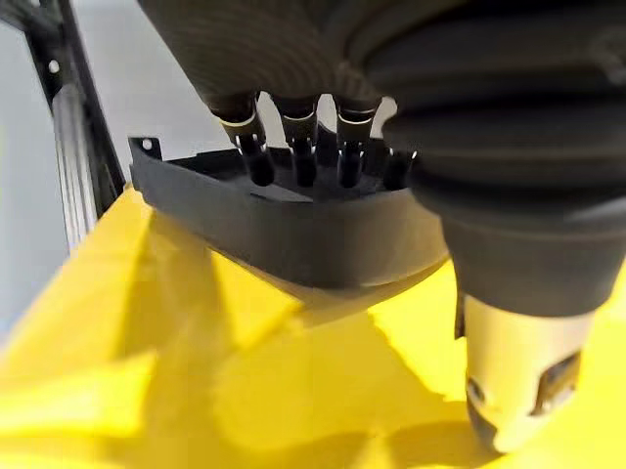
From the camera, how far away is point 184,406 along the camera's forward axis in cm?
10.3

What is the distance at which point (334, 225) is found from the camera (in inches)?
4.29

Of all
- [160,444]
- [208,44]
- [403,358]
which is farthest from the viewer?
[403,358]

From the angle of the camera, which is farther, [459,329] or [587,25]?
[459,329]

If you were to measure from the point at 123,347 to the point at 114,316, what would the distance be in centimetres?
2.3

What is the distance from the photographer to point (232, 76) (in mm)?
74

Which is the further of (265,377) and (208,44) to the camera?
(265,377)

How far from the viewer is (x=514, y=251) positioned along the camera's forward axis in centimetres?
5.2

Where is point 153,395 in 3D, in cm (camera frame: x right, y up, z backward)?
(-5.8, -5.0, -10.9)

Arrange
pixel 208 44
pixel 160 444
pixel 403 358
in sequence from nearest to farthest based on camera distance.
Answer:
1. pixel 208 44
2. pixel 160 444
3. pixel 403 358

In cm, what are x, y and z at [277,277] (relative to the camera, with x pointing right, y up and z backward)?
(-1.8, -1.0, -12.9)

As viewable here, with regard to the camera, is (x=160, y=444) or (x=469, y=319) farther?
(x=160, y=444)

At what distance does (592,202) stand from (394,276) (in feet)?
0.277

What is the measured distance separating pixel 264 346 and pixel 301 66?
0.337ft

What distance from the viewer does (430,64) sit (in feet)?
0.153

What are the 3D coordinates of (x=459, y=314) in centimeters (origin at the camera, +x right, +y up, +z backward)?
(3.2, -1.4, -7.1)

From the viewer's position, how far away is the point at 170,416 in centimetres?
10.0

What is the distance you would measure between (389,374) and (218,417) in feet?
0.208

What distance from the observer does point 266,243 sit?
0.407 ft

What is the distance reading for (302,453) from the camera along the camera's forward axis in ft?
0.299

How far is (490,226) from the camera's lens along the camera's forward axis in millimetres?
51

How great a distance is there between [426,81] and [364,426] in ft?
0.324

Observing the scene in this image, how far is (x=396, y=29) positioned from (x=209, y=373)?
11.7 cm
